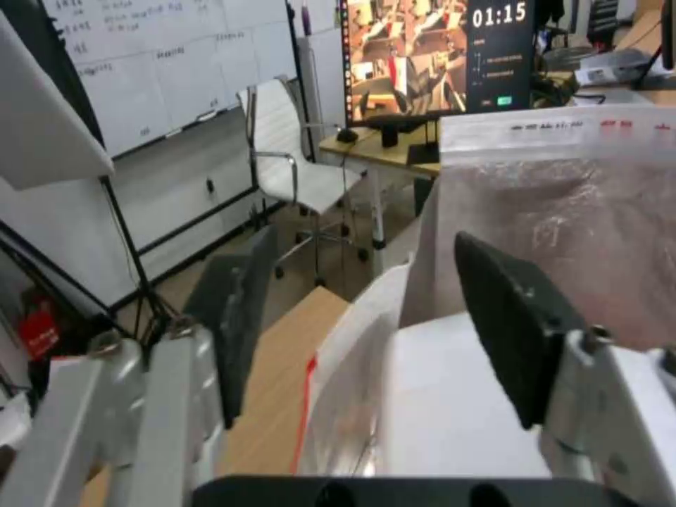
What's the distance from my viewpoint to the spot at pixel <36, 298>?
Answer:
2.19m.
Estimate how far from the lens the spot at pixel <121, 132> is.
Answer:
2.19m.
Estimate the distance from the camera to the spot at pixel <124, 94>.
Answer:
2.18m.
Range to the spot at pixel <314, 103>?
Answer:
3.15m.
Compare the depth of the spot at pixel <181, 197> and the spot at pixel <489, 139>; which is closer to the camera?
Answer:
The spot at pixel <489, 139>.
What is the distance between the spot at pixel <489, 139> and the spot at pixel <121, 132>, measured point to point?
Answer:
2.49m.
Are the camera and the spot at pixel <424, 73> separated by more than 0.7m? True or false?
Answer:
True.
